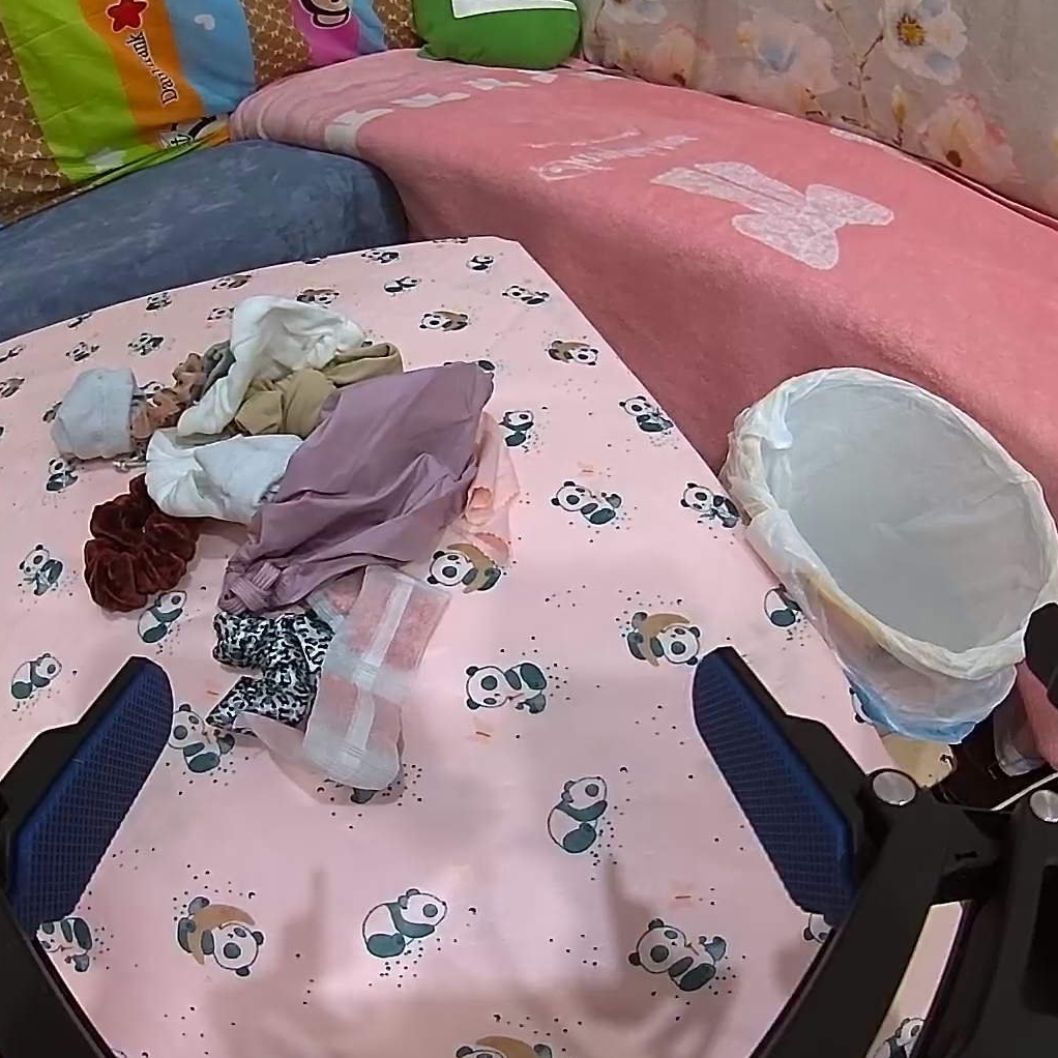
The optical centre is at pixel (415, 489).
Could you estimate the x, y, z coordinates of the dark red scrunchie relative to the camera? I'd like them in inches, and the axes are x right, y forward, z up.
(-5.9, 11.8, -1.5)
